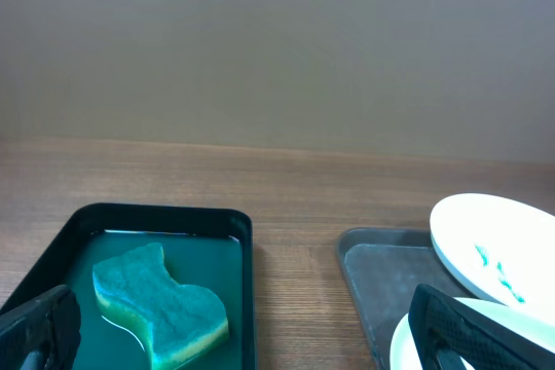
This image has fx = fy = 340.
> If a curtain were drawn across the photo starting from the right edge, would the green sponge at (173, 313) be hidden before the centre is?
no
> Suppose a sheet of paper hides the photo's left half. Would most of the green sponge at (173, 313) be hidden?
yes
